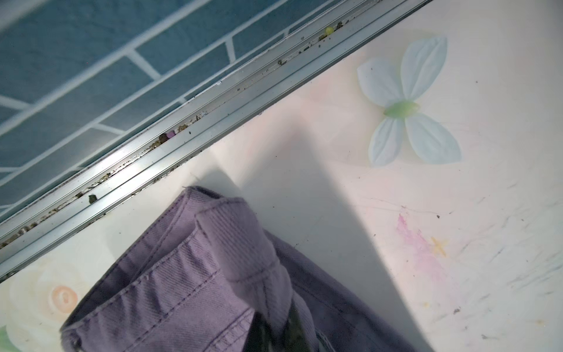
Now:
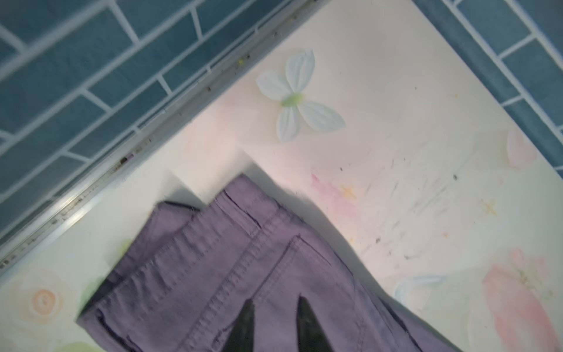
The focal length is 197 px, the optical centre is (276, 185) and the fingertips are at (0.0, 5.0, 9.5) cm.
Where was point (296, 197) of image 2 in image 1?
[373, 240]
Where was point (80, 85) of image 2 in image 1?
[127, 43]
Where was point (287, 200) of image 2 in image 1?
[361, 241]
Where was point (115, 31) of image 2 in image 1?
out of view
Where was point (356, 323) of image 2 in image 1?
out of view
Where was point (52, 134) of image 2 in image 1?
[84, 104]
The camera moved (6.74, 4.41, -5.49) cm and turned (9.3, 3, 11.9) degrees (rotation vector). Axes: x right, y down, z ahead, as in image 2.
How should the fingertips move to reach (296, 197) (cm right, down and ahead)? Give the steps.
Same point in image 1: (373, 240)
Lens distortion: small
With the camera's turn undone = (373, 240) rotated by (-9.3, -3, -11.9) degrees = (378, 253)
Shift in x = 378 - 296 = 82 px
Pixels from centre = 378 - 276 = 102 px
Depth = (focal length * move right - pixels from centre * move ahead) / shift = (197 * 6.74 - 102 * (-5.49)) / 82 = (1327.78 - (-559.98)) / 82 = 1887.76 / 82 = 23.0 cm
Right of the camera = (x - centre x) * depth / focal length = (296 - 276) * 23.0 / 197 = 2.3 cm
Down from the camera = (y - centre y) * depth / focal length = (197 - 185) * 23.0 / 197 = 1.4 cm
Offset = (right, down, depth) - fingertips = (2.3, 1.4, 23.0) - (0.0, 5.0, 9.5) = (2.3, -3.6, 13.5) cm
Between the fingers? no
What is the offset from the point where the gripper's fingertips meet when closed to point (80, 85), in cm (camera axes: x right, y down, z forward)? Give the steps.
Same point in image 1: (127, 43)
Lens distortion: small
With the camera's turn undone = (127, 43) rotated by (-9.3, -3, -11.9) degrees = (102, 114)
Shift in y = 114 - 85 = 29 px
Pixels from centre = 114 - 185 = -71 px
Depth = (focal length * move down - pixels from centre * move ahead) / shift = (197 * 4.41 - (-71) * (-5.49)) / 29 = (868.77 - 389.79) / 29 = 478.98 / 29 = 16.5 cm
Right of the camera ≈ -16.4 cm
Down from the camera ≈ -7.9 cm
Offset = (right, down, depth) - fingertips = (-16.4, -7.9, 16.5) - (0.0, 5.0, 9.5) = (-16.4, -12.9, 7.0) cm
Between the fingers? no
